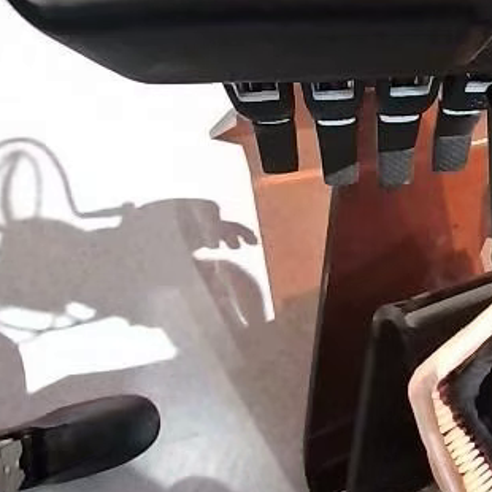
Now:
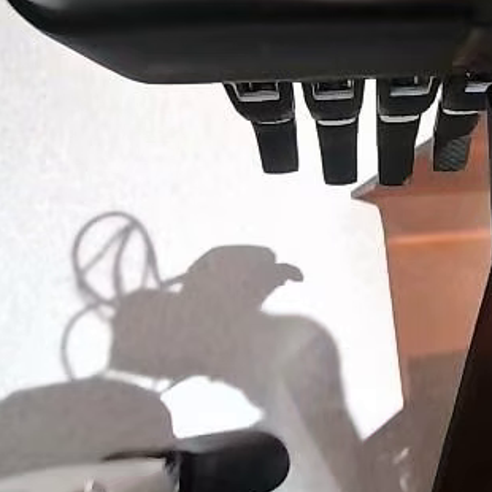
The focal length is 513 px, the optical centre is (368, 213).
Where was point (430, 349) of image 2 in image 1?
[303, 288]
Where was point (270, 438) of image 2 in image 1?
[137, 400]
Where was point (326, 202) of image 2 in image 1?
[179, 145]
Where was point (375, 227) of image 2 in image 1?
[242, 168]
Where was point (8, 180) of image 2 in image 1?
out of view
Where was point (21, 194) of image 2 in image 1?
out of view
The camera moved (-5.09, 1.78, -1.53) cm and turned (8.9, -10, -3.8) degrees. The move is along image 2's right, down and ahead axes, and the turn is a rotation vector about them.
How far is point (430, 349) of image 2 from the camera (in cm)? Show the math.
Match in image 1: (303, 288)
Lens distortion: small
Corrected for the turn = (303, 288) rotated by (-8.9, 10, 3.8) degrees = (385, 370)
Shift in x = 385 - 430 = -45 px
Pixels from centre = 385 - 368 = 17 px
Depth = (focal length * move right - pixels from centre * move ahead) / shift = (513 * (-5.09) - 17 * (-1.53)) / (-45) = (-2611.17 - (-26.01)) / (-45) = -2585.16 / (-45) = 57.4 cm
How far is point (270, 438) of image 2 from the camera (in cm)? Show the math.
Match in image 1: (137, 400)
Lens distortion: small
Corrected for the turn = (137, 400) rotated by (-8.9, 10, 3.8) degrees = (212, 467)
Shift in x = 212 - 270 = -58 px
Pixels from centre = 212 - 368 = -156 px
Depth = (focal length * move right - pixels from centre * move ahead) / shift = (513 * (-5.09) - (-156) * (-1.53)) / (-58) = (-2611.17 - 238.68) / (-58) = -2849.85 / (-58) = 49.1 cm
